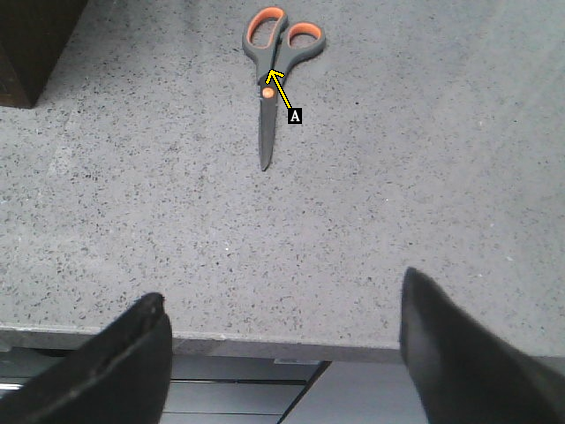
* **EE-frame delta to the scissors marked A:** Left: 1.3 cm, up: 4.3 cm and forward: 31.1 cm
